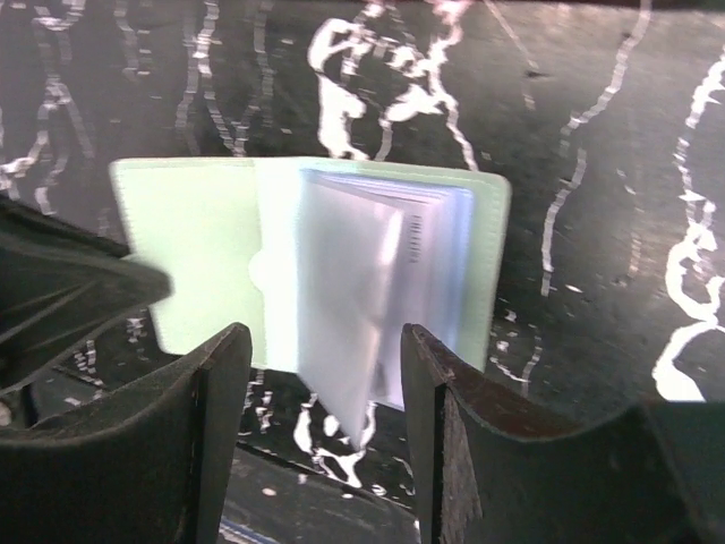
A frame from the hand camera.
**Question:** Camera-to-spot at pixel (479,211) range?
**Answer:** 18.6 centimeters

**Question:** Tell me how far into the scene the spot at pixel (599,265) sits, measured from the camera.
**Answer:** 17.8 centimeters

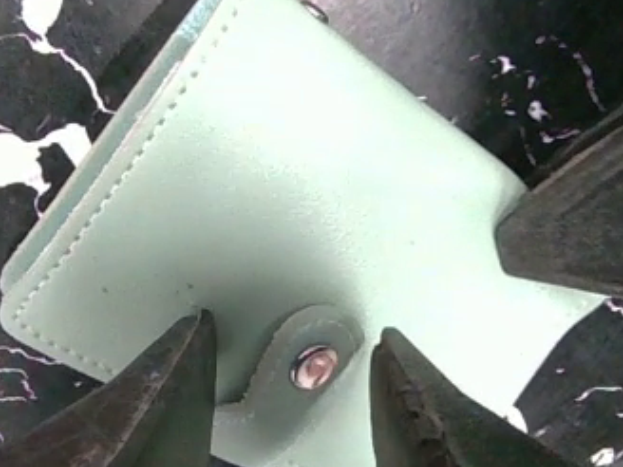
**Question:** Camera-to-spot at pixel (530,135) range?
**Answer:** 17.6 centimeters

**Question:** Tell me how far into the scene the spot at pixel (335,111) sits, measured from the camera.
**Answer:** 14.4 centimeters

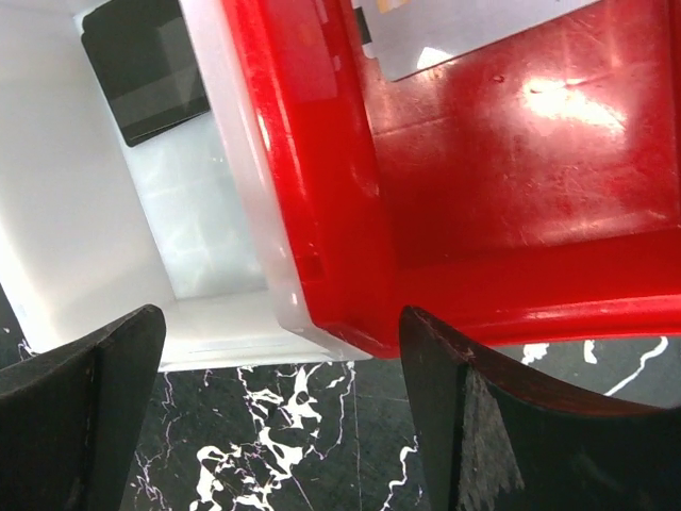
**Question:** Camera-to-spot at pixel (176,377) range?
**Answer:** 26.1 centimeters

**Question:** Tell me how far into the scene the spot at pixel (544,269) sits, measured from the camera.
**Answer:** 16.7 centimeters

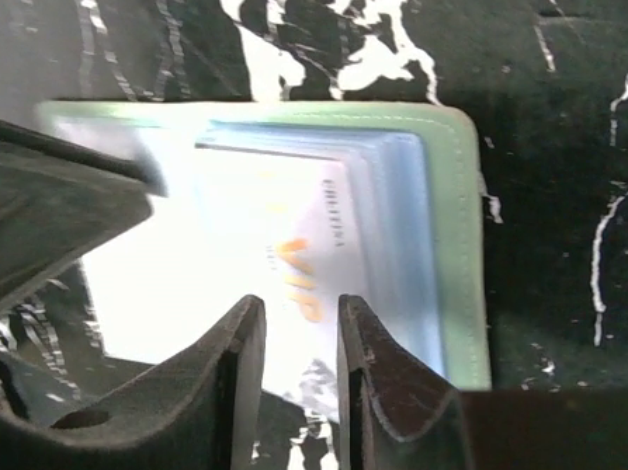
**Question:** Camera-to-spot at pixel (238,25) range?
**Answer:** 15.8 centimeters

**Question:** Tell me how far into the scene the spot at pixel (92,54) sits, measured from the camera.
**Answer:** 19.1 centimeters

